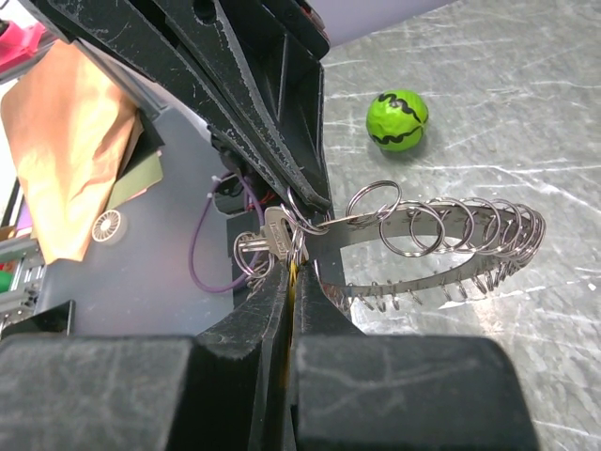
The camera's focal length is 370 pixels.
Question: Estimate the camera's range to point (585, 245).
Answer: Maybe 39.7cm.

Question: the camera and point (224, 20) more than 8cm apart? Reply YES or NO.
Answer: YES

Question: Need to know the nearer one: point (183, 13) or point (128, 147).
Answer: Point (183, 13), it seems.

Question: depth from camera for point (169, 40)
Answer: Somewhere near 13.4cm.

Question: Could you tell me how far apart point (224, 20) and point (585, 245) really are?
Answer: That's roughly 43.6cm.

